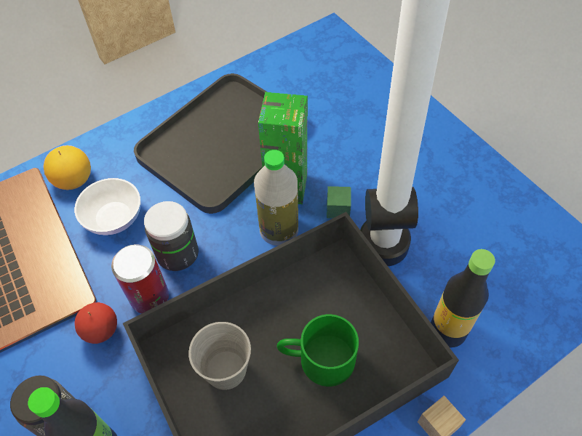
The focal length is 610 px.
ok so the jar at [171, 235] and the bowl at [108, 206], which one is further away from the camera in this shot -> Probably the bowl.
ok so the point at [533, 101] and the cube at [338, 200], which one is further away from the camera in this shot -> Probably the point at [533, 101].
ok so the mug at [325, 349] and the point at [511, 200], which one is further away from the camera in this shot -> Probably the point at [511, 200].
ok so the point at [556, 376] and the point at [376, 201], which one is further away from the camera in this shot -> Probably the point at [556, 376].
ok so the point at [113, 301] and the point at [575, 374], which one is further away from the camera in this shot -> Probably the point at [575, 374].
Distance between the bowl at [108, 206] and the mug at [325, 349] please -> I get 0.484 metres.
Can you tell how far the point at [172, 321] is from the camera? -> Estimated at 0.978 metres.
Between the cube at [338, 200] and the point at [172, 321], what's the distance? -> Close to 0.351 metres.
